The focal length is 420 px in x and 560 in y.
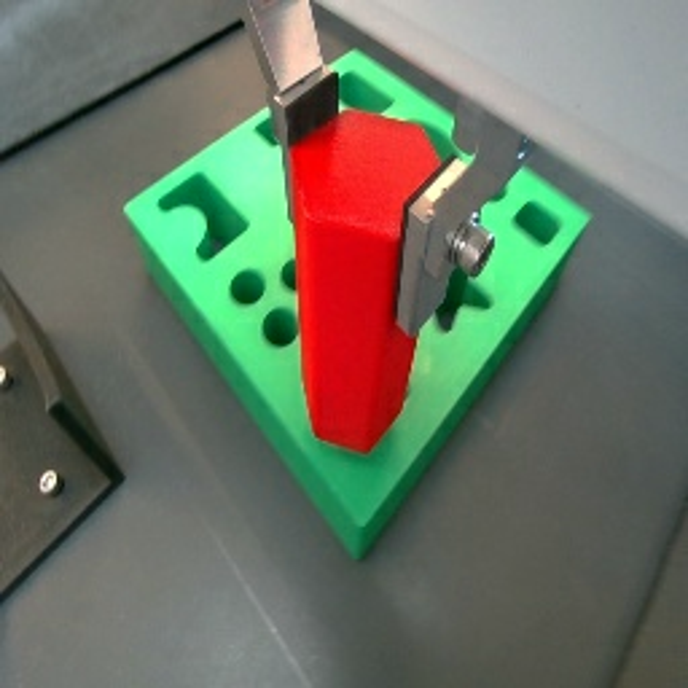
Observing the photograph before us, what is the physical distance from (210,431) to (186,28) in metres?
0.37

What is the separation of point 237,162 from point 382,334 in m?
0.21

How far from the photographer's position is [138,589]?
8.86 inches

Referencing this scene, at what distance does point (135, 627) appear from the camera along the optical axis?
0.22 metres

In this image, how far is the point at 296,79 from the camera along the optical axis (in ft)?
0.45

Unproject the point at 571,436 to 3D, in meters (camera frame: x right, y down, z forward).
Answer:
(0.151, 0.045, 0.268)

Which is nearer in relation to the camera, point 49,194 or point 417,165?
point 417,165

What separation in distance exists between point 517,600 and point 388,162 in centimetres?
19.1

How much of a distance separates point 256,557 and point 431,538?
9.9 cm

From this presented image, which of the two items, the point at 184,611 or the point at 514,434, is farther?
the point at 514,434

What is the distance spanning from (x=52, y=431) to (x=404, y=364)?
231mm

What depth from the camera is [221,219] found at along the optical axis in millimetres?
316

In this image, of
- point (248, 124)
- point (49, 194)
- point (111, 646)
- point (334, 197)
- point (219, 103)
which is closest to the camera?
point (334, 197)

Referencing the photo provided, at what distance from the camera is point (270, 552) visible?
23.4cm

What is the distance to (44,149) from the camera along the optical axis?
39.1 cm

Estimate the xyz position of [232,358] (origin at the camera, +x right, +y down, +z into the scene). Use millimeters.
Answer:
(-59, 6, 237)

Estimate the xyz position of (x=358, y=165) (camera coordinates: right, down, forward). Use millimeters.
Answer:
(7, -43, 135)

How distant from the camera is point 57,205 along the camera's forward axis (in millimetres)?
357

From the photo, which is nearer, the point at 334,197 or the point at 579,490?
the point at 334,197

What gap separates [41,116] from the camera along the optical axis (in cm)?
39.6

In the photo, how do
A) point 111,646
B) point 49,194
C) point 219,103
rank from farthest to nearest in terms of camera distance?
1. point 219,103
2. point 49,194
3. point 111,646

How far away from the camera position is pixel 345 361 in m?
0.15

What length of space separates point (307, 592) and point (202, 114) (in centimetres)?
35.5
